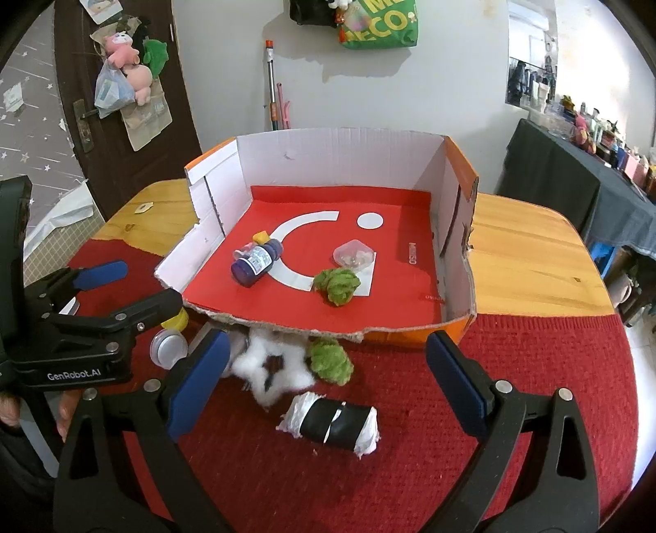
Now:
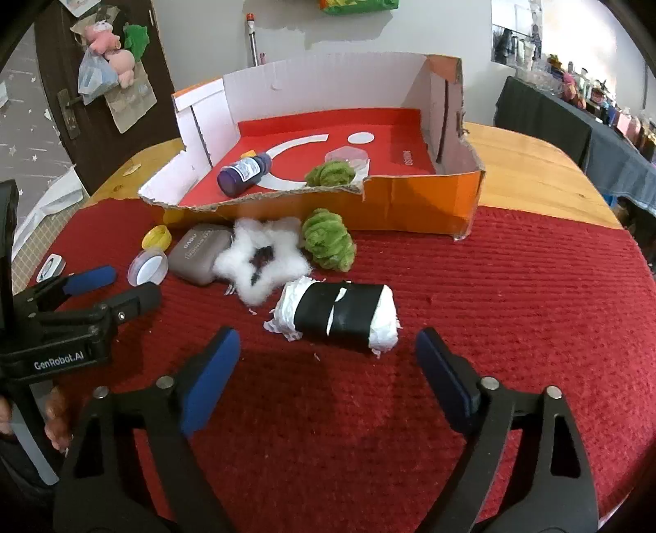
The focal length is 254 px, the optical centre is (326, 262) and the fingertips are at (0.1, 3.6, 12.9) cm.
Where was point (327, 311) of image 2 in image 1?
[325, 428]
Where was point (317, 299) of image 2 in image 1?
[318, 418]
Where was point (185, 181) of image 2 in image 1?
[199, 255]
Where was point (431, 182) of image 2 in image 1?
[423, 332]
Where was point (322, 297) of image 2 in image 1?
[322, 417]
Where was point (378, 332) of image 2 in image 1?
[361, 445]
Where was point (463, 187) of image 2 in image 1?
[452, 330]
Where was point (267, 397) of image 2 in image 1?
[276, 475]
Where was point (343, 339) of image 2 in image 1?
[335, 445]
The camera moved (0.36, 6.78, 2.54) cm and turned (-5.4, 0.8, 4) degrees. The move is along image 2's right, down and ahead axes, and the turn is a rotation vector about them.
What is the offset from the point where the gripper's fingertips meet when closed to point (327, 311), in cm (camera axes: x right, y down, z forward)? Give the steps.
In image 1: (325, 428)
Lens distortion: too large to triangulate
Depth by eye ≈ 11.7 cm
Right of the camera = (x - centre x) * depth / focal length = (327 - 326) * 11.7 / 254 = 0.0 cm
Down from the camera = (y - centre y) * depth / focal length = (311 - 262) * 11.7 / 254 = 2.3 cm
Offset = (right, down, depth) - fingertips = (0.0, 2.3, 11.7) - (0.1, 3.6, 12.9) = (-0.1, -1.3, -1.2) cm
Is that point where the fingertips would close? maybe
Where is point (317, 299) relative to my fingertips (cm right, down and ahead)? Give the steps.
In image 1: (318, 418)
Lens distortion: too large to triangulate
Depth by eye ≈ 12.2 cm
Right of the camera = (x - centre x) * depth / focal length = (317 - 326) * 12.2 / 254 = -0.4 cm
Down from the camera = (y - centre y) * depth / focal length = (299 - 262) * 12.2 / 254 = 1.8 cm
Offset = (right, down, depth) - fingertips = (-0.4, 1.8, 12.2) - (0.1, 3.6, 12.9) = (-0.5, -1.8, -0.7) cm
Is that point where the fingertips would close? no
